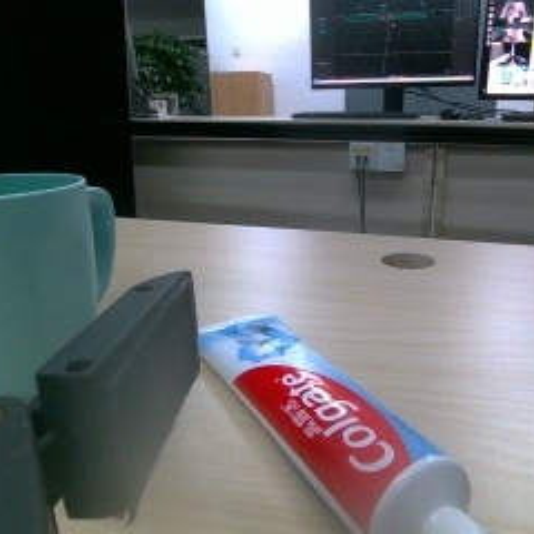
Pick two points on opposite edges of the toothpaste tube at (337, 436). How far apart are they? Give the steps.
Actual size ~ 3.6 cm
Endpoints: (305, 477), (371, 396)
Size in the image = sqrt((371 - 305)**2 + (477 - 396)**2) = 104 px
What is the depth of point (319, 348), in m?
0.282
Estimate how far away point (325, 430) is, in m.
0.165
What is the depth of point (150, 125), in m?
1.439
